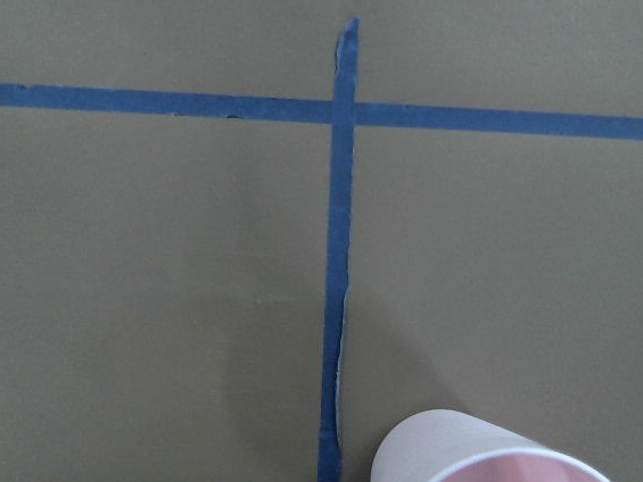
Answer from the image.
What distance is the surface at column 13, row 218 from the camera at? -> 22.2 cm
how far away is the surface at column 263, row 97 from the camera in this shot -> 23.0 cm
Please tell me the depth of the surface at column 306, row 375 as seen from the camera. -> 22.3 cm
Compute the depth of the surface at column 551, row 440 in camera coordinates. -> 22.5 cm
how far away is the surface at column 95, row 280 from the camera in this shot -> 22.2 cm
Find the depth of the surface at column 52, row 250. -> 22.2 cm
